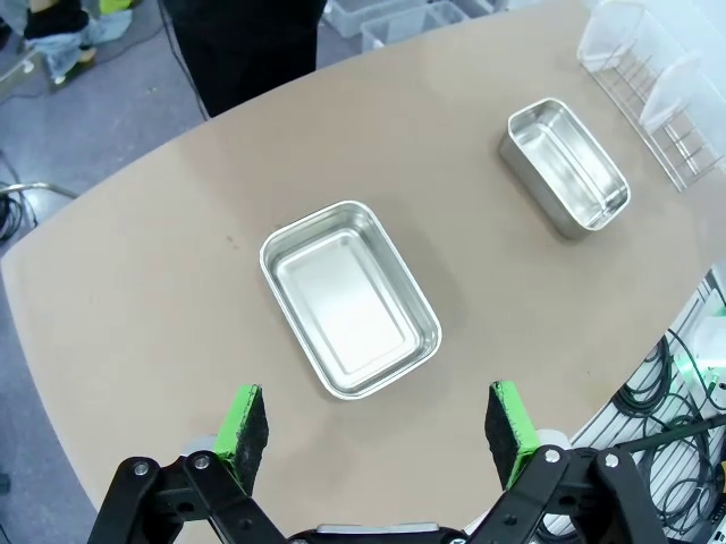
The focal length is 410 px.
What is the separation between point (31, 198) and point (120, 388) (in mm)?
1483

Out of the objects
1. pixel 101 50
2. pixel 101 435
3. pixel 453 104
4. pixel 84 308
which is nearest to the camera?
pixel 101 435

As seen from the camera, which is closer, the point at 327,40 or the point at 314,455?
the point at 314,455

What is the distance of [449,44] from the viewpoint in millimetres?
571

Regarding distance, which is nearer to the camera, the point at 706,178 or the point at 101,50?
the point at 706,178

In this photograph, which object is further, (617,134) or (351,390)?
(617,134)

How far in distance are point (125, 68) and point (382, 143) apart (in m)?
1.682

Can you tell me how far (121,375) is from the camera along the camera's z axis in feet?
1.313

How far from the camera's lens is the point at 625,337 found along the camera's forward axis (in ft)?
1.561

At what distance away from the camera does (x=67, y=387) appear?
1.270 feet

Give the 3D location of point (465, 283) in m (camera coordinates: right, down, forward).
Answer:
(0.121, 0.007, 0.469)

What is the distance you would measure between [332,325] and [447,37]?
1.602ft

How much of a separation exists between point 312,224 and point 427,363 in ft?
0.639

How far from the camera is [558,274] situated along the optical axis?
1.593ft

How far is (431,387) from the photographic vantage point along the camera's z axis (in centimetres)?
43.4

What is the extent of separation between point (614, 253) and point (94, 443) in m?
0.713

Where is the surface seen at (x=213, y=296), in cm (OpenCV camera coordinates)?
(-16.4, 2.1, 43.5)

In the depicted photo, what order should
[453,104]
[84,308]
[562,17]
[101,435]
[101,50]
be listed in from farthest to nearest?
[101,50] > [562,17] > [453,104] > [84,308] > [101,435]

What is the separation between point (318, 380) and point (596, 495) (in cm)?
36.3

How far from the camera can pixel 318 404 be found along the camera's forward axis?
0.418 meters

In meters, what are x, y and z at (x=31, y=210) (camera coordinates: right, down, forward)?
(-1.345, -0.275, 1.267)

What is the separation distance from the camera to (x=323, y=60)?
62.43 inches

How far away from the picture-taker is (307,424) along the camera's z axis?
41.1 centimetres
